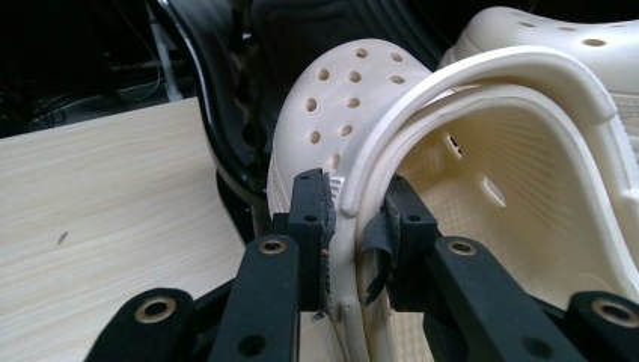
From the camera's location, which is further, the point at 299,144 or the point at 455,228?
the point at 455,228

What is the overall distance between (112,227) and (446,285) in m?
0.359

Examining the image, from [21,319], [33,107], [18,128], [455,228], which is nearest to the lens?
[455,228]

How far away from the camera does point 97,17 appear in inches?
65.34

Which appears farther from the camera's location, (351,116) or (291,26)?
(291,26)

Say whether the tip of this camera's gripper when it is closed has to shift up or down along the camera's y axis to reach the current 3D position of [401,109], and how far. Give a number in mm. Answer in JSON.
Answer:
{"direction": "up", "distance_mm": 27}

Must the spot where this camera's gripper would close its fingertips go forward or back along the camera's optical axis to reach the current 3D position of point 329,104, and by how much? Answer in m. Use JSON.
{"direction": "forward", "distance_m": 0.042}

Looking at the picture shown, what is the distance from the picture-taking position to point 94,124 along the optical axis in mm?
466

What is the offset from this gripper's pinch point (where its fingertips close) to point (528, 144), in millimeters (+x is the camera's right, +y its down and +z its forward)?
(73, -22, 15)

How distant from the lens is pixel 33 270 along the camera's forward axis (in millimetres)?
294

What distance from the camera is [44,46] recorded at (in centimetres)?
143.8

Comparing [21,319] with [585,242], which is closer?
[585,242]

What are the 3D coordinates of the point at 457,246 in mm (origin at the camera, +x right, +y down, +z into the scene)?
(31, 14, 72)

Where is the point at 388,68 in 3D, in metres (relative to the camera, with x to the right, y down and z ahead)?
(0.035, -0.058, 0.167)

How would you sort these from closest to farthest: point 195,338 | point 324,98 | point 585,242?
point 195,338 → point 585,242 → point 324,98

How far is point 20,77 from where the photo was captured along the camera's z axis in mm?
1535

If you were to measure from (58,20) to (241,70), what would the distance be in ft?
5.518

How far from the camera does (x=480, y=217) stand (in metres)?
0.180

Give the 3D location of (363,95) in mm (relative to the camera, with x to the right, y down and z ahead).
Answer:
(21, -40, 154)

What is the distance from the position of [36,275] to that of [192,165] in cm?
18.3

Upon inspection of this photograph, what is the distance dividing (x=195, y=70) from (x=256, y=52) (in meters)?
0.113

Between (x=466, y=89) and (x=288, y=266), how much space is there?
0.073 metres

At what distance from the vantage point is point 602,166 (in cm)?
11.1

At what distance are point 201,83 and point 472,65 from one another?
0.214 metres

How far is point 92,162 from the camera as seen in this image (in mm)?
404

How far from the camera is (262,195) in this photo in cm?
22.7

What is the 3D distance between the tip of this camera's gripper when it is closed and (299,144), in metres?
0.045
